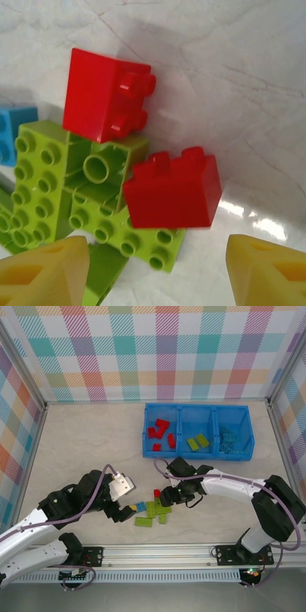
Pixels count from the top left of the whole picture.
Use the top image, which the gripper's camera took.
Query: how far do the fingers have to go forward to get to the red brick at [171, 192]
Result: around 0.7 cm
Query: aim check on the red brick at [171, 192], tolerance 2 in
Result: yep
